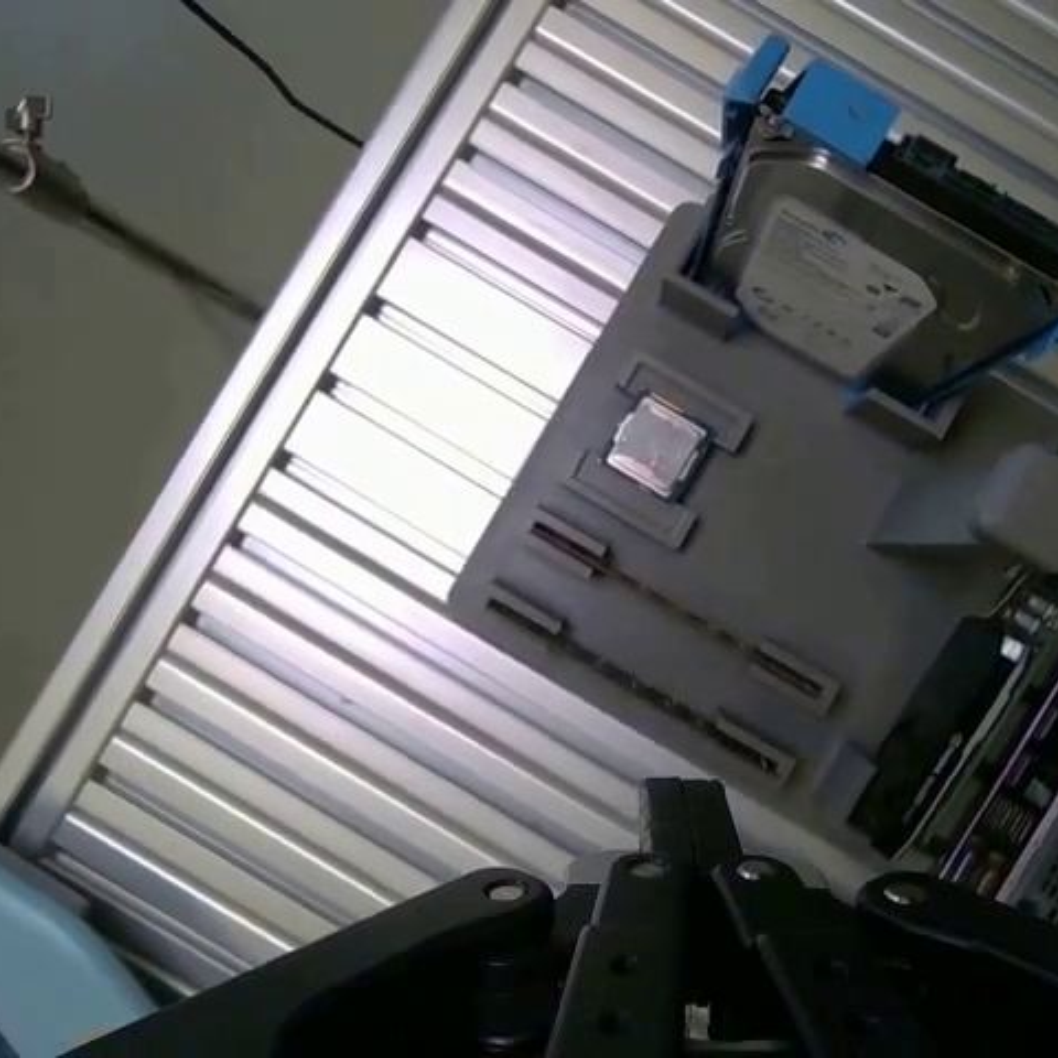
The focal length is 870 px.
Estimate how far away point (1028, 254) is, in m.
0.225
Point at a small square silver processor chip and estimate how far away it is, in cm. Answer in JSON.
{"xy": [655, 450], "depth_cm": 36.0}
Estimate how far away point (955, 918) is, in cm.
10.2
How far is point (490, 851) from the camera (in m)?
0.377
